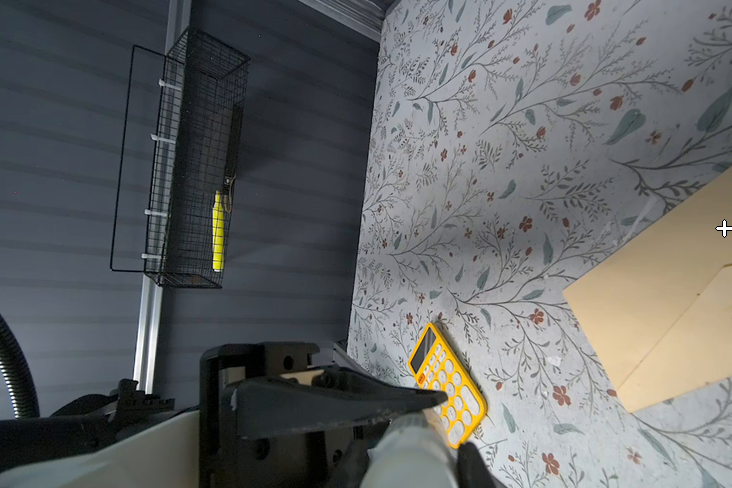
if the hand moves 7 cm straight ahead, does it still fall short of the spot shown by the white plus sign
Yep
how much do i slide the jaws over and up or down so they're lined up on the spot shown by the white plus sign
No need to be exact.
Move 21 cm right and 1 cm up.
